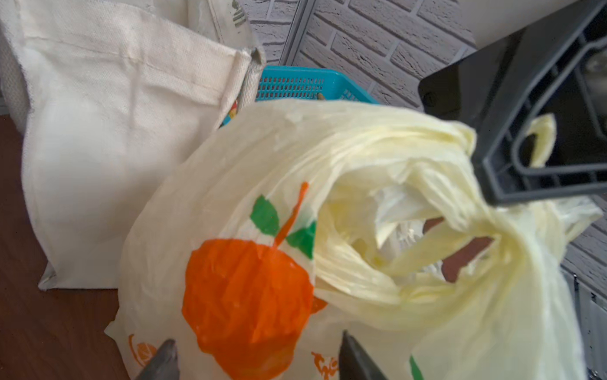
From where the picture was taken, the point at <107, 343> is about 0.247 m away.
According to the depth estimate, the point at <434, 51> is 0.641 m from the camera.
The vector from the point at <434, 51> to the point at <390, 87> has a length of 0.106 m.
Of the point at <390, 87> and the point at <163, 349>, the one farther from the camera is the point at <390, 87>.
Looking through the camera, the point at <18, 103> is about 0.184 m away.
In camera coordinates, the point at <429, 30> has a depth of 0.634 m.
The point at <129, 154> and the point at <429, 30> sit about 0.643 m from each other.
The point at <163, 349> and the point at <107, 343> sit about 0.234 m from each other.
